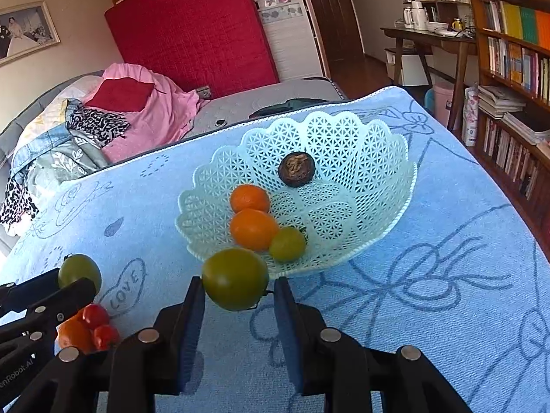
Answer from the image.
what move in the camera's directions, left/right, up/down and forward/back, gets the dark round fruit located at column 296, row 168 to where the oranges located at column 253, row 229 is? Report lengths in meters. Left: 0.048 metres / down: 0.062 metres / back: 0.048 metres.
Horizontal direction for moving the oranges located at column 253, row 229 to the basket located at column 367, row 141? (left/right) Right.
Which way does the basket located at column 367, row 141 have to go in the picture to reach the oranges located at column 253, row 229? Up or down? Down.
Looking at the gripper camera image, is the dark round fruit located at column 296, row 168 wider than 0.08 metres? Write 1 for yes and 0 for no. 0
